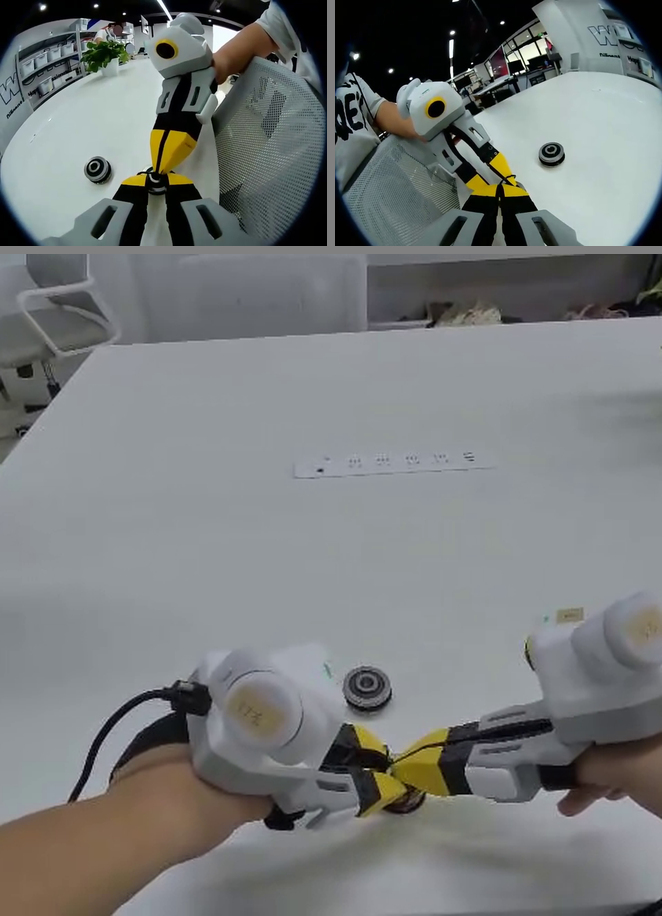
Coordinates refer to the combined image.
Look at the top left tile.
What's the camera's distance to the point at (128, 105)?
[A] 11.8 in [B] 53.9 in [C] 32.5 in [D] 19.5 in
A
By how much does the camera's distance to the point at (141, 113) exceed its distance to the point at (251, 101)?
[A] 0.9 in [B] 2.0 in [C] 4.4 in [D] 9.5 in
C
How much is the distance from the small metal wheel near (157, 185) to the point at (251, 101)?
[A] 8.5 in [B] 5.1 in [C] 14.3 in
A
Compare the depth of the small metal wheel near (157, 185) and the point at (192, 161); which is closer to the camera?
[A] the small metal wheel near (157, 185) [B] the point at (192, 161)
A
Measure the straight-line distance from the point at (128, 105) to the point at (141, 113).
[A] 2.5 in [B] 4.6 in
A
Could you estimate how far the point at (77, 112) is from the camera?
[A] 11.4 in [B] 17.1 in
A
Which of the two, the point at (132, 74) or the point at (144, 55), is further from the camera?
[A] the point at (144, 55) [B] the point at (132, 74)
A
